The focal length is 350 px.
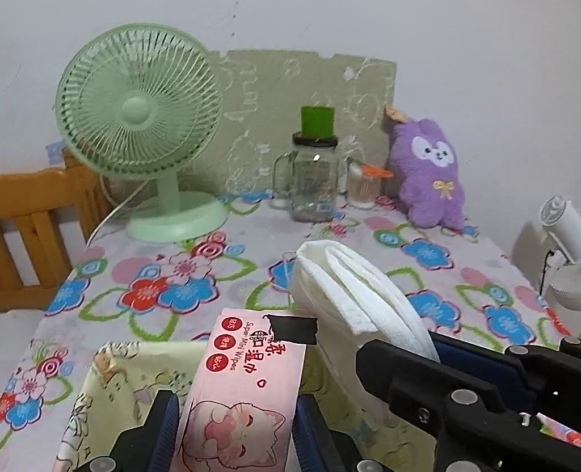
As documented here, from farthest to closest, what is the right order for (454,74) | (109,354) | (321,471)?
(454,74), (109,354), (321,471)

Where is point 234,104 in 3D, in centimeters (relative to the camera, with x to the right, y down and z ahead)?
(-9.4, -24.6, 60.8)

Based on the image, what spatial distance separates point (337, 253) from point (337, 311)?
0.021 m

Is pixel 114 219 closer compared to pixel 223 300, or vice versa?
pixel 223 300

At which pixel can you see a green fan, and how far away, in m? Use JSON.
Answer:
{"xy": [141, 113], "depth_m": 0.372}

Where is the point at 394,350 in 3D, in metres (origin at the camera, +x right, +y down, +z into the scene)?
(0.032, 0.033, 0.099)

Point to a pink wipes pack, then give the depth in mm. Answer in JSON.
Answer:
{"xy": [235, 425], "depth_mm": 100}

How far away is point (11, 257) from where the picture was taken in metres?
0.638

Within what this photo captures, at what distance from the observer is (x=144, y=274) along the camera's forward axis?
429 mm

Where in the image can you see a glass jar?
[311,178]

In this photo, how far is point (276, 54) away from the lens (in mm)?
578

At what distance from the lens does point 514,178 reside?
2.455ft

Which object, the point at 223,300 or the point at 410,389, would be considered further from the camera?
the point at 223,300

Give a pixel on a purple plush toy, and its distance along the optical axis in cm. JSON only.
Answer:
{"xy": [430, 172], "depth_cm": 58.8}

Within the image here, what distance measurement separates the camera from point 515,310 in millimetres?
407

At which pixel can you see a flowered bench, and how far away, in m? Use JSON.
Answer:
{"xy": [172, 277], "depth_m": 0.426}

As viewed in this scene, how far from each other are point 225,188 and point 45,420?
0.533 m

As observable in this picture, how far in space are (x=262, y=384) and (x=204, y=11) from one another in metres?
0.624

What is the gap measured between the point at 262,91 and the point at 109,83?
0.310 meters

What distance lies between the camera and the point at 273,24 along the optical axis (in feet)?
1.802

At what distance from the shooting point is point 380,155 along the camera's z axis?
0.692m

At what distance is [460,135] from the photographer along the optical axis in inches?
27.07

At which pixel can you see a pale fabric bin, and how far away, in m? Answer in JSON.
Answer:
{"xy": [116, 362], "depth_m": 0.188}
